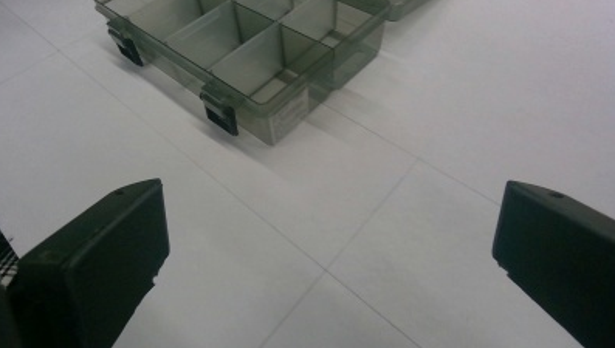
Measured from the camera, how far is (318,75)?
0.684 ft

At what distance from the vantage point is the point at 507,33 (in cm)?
27.7

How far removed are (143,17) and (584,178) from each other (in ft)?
1.042

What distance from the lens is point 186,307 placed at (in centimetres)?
17.1

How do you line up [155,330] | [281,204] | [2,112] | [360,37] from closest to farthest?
1. [155,330]
2. [281,204]
3. [360,37]
4. [2,112]

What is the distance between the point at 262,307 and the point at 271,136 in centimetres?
10.0

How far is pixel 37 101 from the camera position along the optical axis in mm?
258

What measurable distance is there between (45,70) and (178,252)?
221 millimetres

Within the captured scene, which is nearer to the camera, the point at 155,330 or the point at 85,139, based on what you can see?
the point at 155,330

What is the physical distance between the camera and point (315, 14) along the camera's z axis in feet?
0.833

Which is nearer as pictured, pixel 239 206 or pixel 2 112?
pixel 239 206

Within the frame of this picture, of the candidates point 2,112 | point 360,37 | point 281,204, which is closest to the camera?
point 281,204

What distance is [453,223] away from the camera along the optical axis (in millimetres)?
191

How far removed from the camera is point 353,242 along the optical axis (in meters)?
0.187

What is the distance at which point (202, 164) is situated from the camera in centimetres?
21.9

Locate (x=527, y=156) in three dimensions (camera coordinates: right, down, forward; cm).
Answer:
(13.7, -1.1, 21.2)

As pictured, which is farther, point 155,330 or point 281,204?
point 281,204

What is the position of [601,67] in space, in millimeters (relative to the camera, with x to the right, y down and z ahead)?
(215, -78, 251)

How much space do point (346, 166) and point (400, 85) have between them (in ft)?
0.272

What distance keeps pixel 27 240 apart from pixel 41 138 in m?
0.082

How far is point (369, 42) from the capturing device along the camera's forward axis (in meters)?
0.241

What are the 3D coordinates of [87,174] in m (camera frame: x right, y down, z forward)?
(-0.146, 0.000, 0.219)

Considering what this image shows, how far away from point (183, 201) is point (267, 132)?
0.219ft
